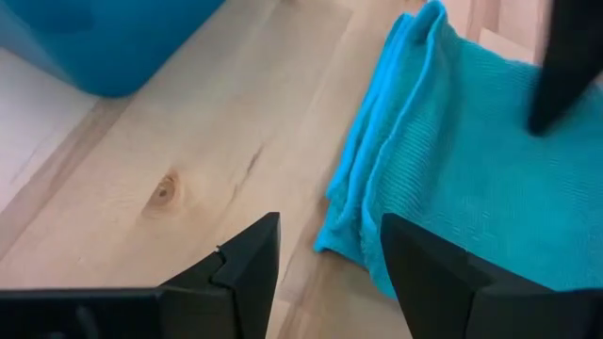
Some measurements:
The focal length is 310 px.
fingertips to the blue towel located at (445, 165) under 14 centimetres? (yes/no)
Yes
